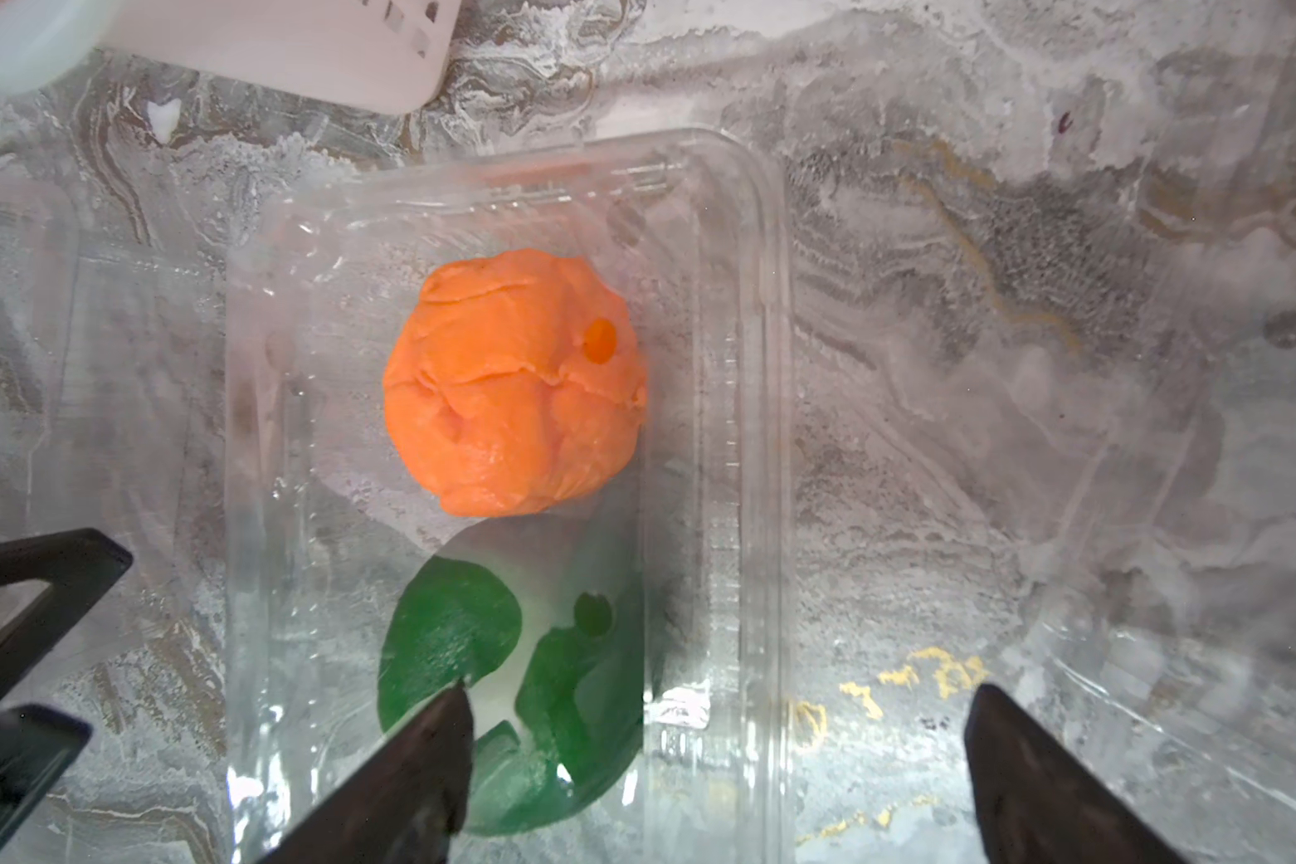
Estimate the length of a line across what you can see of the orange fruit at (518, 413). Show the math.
Physical span ≈ 5.8 cm
Edges: (495, 256), (533, 512)
Span in pixels = √((533 - 495)² + (512 - 256)²) = 259 px
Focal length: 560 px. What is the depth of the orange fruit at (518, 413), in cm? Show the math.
Depth = focal length × physical span / span in pixels = 560 × 5.8 / 259 = 12.5 cm
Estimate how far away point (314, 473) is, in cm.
21.6
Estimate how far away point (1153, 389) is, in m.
0.139
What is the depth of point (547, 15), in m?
0.188
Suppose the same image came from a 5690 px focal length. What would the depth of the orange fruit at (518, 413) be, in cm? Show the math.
Depth = focal length × physical span / span in pixels = 5690 × 5.8 / 259 = 127.4 cm
